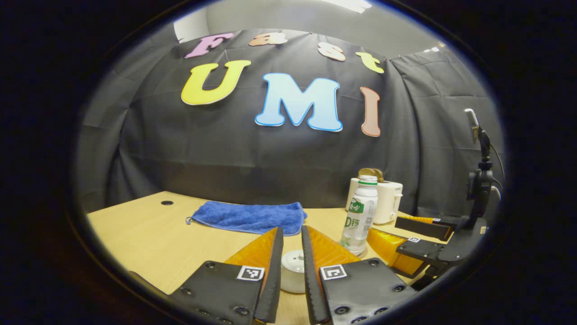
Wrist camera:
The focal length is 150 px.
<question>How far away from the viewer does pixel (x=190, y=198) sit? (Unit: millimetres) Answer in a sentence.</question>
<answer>Pixel (x=190, y=198) appears at a camera distance of 537 millimetres.</answer>
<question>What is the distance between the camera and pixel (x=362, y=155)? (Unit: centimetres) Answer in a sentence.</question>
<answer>From where the picture was taken, pixel (x=362, y=155) is about 63.2 centimetres away.</answer>
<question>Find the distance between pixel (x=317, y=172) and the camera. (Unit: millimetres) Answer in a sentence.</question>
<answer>From the viewpoint of this photo, pixel (x=317, y=172) is 613 millimetres away.</answer>
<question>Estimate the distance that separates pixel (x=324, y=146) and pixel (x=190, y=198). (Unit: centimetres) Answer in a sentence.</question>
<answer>A straight line from pixel (x=324, y=146) to pixel (x=190, y=198) would be 68.3 centimetres long.</answer>
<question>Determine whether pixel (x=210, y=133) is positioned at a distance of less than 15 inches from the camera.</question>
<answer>no</answer>
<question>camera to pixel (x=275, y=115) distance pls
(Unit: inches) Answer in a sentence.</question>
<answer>Pixel (x=275, y=115) appears at a camera distance of 22.8 inches.</answer>
